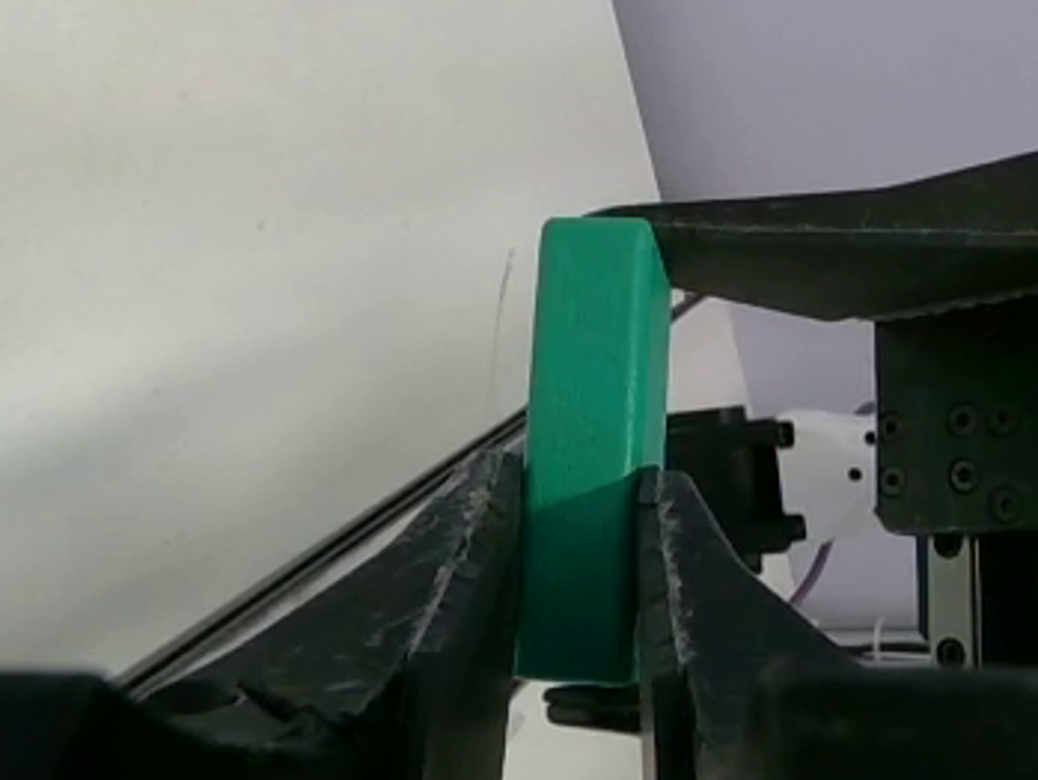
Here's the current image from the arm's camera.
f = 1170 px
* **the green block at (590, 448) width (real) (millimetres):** 19
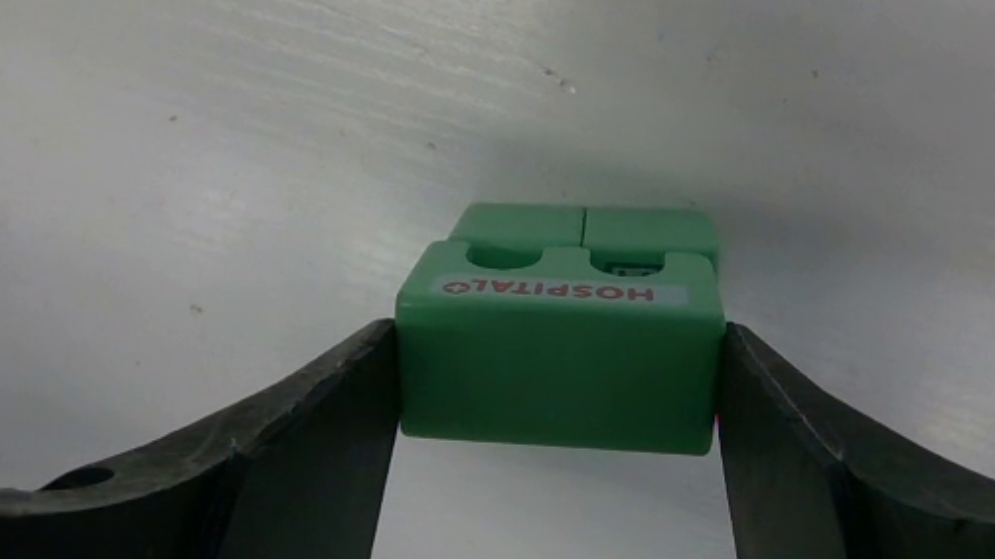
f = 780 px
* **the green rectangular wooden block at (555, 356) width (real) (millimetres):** 59
